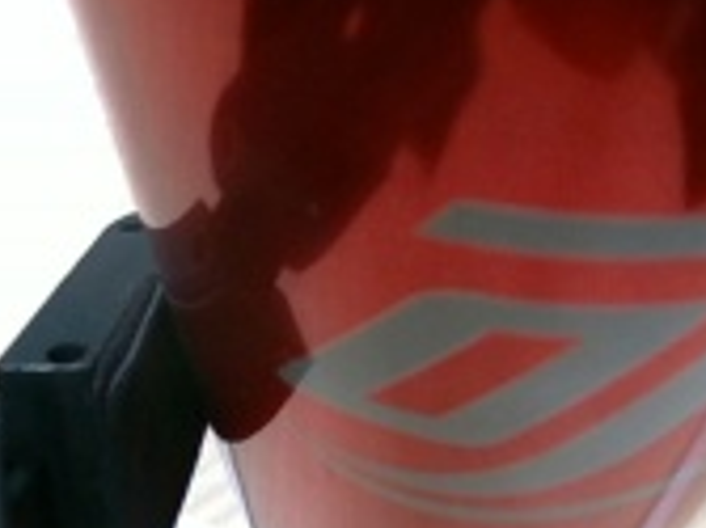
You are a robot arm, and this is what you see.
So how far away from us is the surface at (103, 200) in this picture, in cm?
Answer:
33.0
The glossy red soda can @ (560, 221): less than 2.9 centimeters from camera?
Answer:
no
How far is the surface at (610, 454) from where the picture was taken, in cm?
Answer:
6.6
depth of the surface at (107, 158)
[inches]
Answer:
13.5
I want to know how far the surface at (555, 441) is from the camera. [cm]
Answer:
6.4
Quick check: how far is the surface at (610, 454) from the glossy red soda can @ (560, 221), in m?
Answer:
0.025
